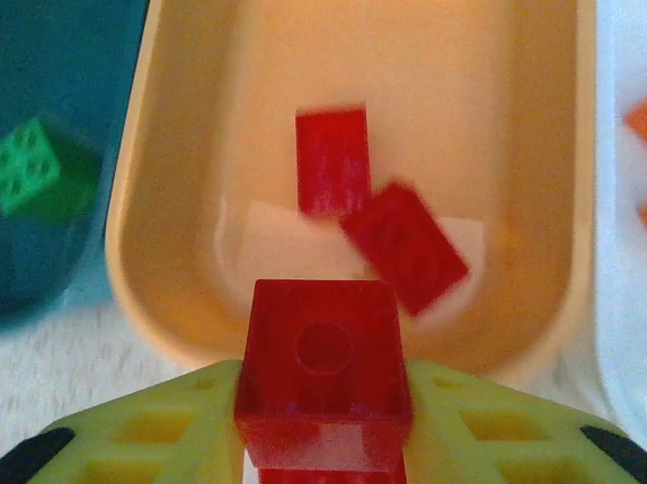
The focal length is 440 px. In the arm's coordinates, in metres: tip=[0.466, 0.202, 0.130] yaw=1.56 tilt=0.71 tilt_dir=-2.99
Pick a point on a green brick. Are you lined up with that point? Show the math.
Green brick: pixel (42, 175)
Spot straight below the gripper: (322, 382)
Error right in the image ≈ -0.135 m
Error up in the image ≈ 0.078 m
Image right, in the arm's axes = (cos(yaw), sin(yaw)) = (cos(1.56), sin(1.56)) = (0.011, 1.000)
Image up, in the arm's axes = (-sin(yaw), cos(yaw)) = (-1.000, 0.011)
Move = error right * image right + error up * image up = -0.135 * (0.011, 1.000) + 0.078 * (-1.000, 0.011) = (-0.079, -0.134) m
Goal = tip + move = (0.466, 0.202) + (-0.079, -0.134) = (0.387, 0.068) m
Length of the move = sqrt((-0.079)^2 + (-0.134)^2) = 0.156 m
Lined up (within 0.02 m)? 0.156 >= 0.02, so no
